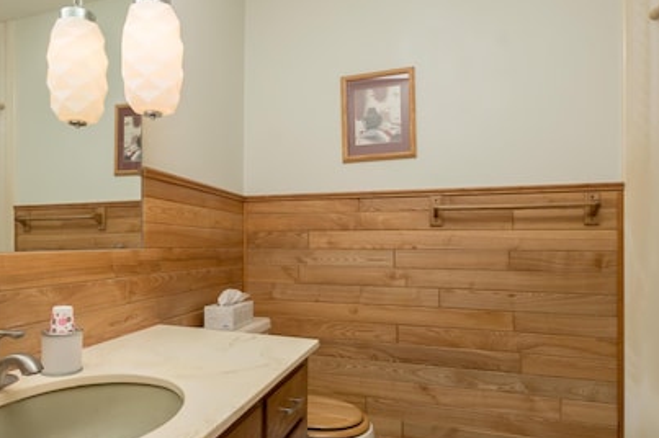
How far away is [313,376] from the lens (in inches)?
89.0

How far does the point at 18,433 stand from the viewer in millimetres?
798

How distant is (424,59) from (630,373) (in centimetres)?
159

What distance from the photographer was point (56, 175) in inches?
45.7

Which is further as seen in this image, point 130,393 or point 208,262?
point 208,262

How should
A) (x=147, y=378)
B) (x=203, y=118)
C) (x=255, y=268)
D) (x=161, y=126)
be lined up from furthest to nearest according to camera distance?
1. (x=255, y=268)
2. (x=203, y=118)
3. (x=161, y=126)
4. (x=147, y=378)

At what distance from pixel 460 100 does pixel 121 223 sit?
1.61 meters

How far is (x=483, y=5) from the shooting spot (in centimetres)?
222

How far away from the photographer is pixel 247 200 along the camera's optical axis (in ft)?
7.86

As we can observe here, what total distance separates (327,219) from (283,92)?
0.72 metres

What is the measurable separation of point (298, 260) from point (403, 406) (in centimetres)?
85

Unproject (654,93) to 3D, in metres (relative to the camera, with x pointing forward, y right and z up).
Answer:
(2.01, 1.24, 0.48)

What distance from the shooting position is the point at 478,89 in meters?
2.21

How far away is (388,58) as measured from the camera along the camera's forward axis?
2286 millimetres

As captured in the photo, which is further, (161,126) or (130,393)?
(161,126)

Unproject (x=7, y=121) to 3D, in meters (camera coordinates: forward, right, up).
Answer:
(1.01, -0.81, 0.25)

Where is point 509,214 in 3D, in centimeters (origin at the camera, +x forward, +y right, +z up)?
(214, 77, 1)

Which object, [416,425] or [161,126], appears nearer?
[161,126]

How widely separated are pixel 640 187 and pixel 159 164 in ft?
6.24

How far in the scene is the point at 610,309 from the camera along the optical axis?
205 centimetres

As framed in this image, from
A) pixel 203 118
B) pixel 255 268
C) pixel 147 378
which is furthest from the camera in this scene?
pixel 255 268

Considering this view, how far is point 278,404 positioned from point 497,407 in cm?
136

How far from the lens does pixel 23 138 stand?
1.05m
